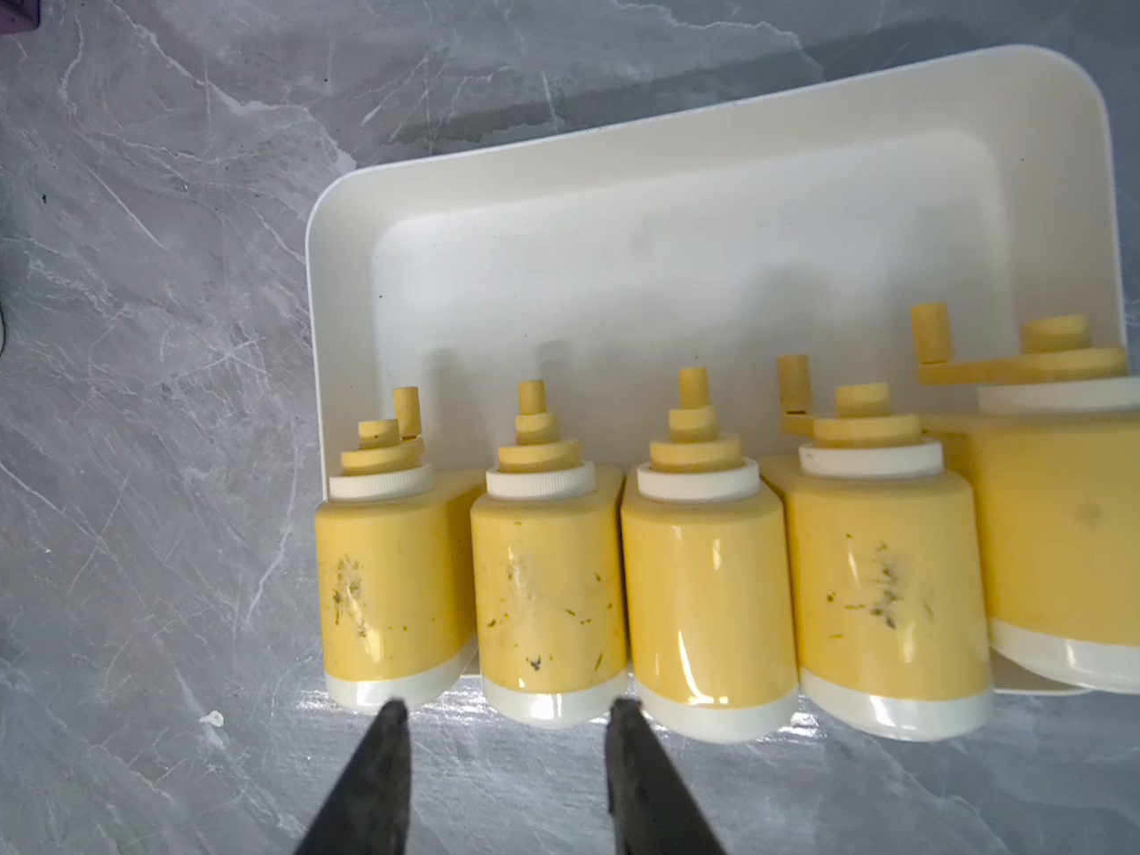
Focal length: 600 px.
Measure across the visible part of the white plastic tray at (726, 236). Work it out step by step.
Real span ~ 27.1 cm
Opposite edges: (315, 360), (1113, 207)
Apparent span = sqrt((1113 - 315)**2 + (360 - 207)**2) = 813 px
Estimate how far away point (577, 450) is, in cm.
18.9
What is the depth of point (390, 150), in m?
0.28
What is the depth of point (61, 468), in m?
0.33
